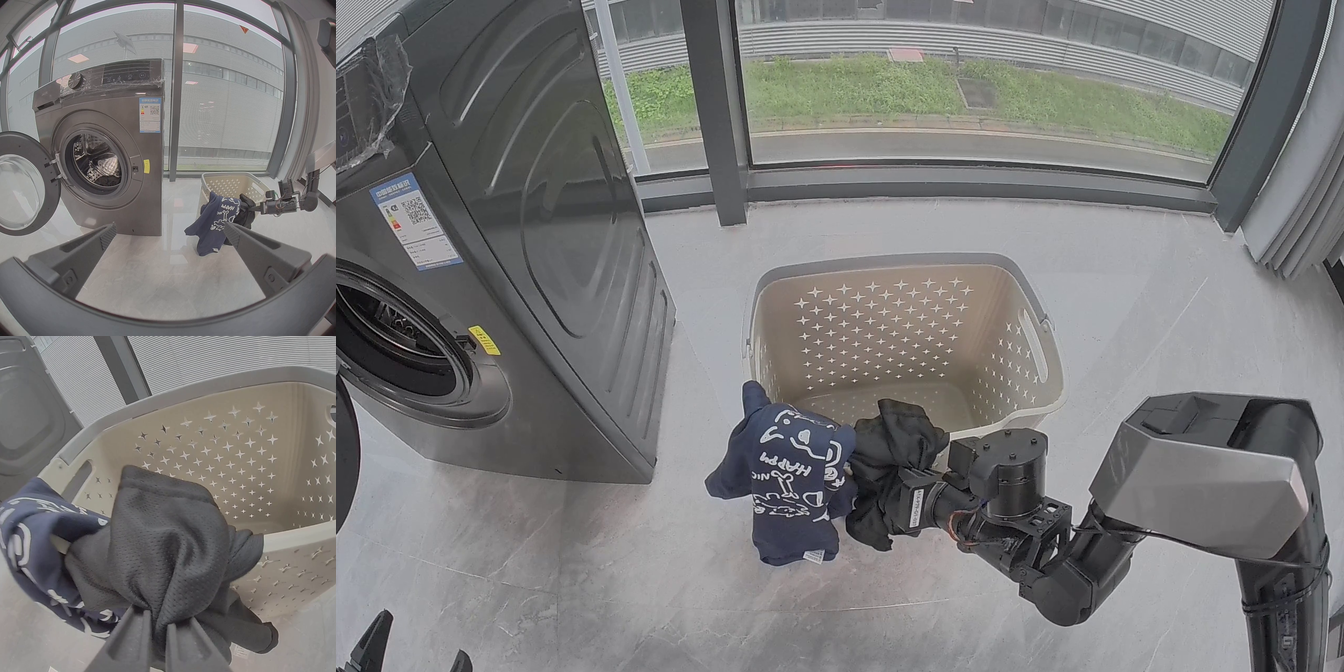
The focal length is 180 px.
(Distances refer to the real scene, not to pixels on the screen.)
The distance of the point at column 41, row 416 from the point at column 272, row 410 is about 53.4 cm.
Depth-wise, of the point at column 24, row 638 and the point at column 231, row 464, the nearer is the point at column 231, row 464.
The distance between the lens and the point at column 15, row 401 is 29.8 cm.
The point at column 41, row 416 sits 37.7 cm from the camera.
Measured in 3D, the distance from the point at column 15, row 401 to the point at column 231, row 464 is 52.5 cm.
